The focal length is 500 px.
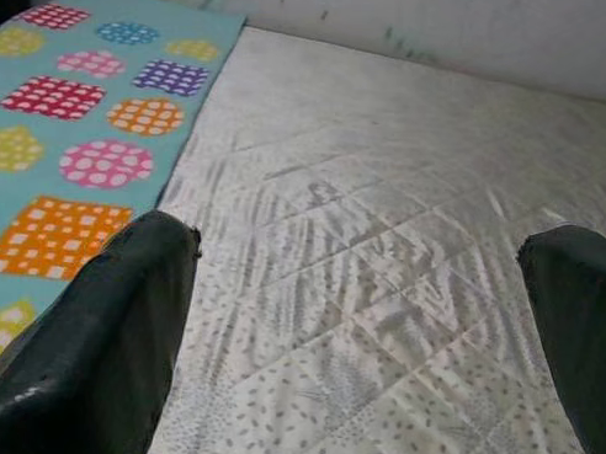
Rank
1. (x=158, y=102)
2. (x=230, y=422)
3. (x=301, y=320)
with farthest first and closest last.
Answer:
(x=158, y=102)
(x=301, y=320)
(x=230, y=422)

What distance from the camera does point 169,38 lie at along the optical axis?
1119 millimetres

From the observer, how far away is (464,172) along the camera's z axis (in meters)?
0.914

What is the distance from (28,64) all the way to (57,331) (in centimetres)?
101.6

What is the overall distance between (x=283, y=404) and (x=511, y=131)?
34.60 inches

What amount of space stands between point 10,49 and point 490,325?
0.950m

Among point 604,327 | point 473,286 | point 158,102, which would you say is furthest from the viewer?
point 158,102

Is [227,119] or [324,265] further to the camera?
[227,119]

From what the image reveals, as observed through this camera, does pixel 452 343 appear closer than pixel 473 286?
Yes

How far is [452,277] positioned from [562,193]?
0.399 meters

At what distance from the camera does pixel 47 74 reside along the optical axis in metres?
0.898

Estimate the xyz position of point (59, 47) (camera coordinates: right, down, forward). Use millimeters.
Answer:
(-472, -349, 985)

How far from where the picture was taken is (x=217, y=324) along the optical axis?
54.8 cm

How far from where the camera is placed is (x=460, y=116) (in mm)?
1118

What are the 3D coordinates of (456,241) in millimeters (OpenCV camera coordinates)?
(229, 22, 744)

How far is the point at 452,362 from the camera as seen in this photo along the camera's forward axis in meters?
0.564

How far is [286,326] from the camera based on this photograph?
0.562m

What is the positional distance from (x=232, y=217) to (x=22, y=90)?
17.78 inches

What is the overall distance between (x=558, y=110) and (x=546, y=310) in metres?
1.361

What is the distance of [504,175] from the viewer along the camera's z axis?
0.939 meters

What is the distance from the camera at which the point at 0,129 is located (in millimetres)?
751

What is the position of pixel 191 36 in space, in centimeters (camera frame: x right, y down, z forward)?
(-25.6, -44.0, 115.8)

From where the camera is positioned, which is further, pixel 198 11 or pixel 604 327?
pixel 198 11
